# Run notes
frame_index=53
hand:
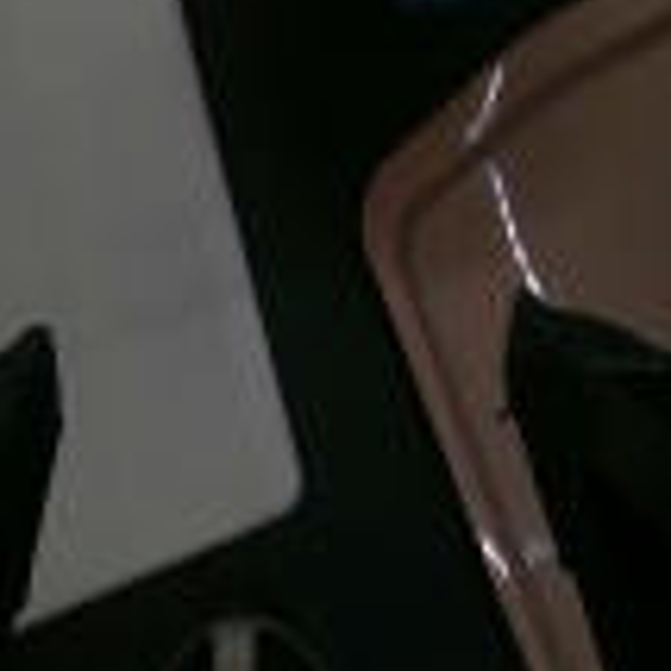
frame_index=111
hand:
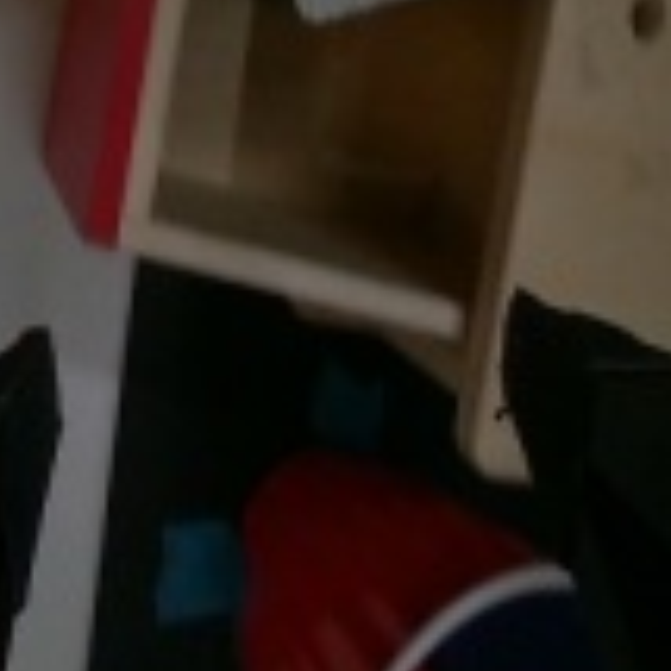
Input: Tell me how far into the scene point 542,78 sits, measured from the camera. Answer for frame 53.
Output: ~32.2 centimeters.
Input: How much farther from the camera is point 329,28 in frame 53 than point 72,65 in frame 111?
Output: 8.1 centimeters.
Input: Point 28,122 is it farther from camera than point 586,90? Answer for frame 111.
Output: Yep.
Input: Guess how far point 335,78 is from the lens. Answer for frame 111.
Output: ~29.3 centimeters.
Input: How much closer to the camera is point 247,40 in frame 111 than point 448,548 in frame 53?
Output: 5.4 centimeters.
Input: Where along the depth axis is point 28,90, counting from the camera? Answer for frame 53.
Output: ~30.5 centimeters.
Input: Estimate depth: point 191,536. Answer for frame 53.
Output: ~32.5 centimeters.
